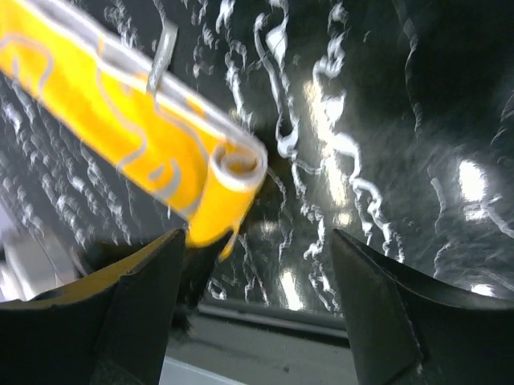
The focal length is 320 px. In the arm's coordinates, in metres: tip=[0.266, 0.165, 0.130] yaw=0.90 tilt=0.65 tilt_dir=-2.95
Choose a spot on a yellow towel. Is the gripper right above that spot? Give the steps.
Yellow towel: at (170, 140)
Spot straight below the gripper: (336, 160)
Error right in the image ≈ -0.161 m
Error up in the image ≈ -0.004 m
Image right, in the arm's axes = (cos(yaw), sin(yaw)) = (cos(0.90), sin(0.90)) = (0.622, 0.783)
Image up, in the arm's axes = (-sin(yaw), cos(yaw)) = (-0.783, 0.622)
Move = error right × image right + error up × image up = -0.161 × (0.622, 0.783) + (-0.004) × (-0.783, 0.622) = (-0.097, -0.129) m
Target = tip + move = (0.266, 0.165) + (-0.097, -0.129) = (0.169, 0.036) m
Length of the move = √((-0.097)² + (-0.129)²) = 0.161 m
Lined up (within 0.02 m)? 0.161 ≥ 0.02, so no
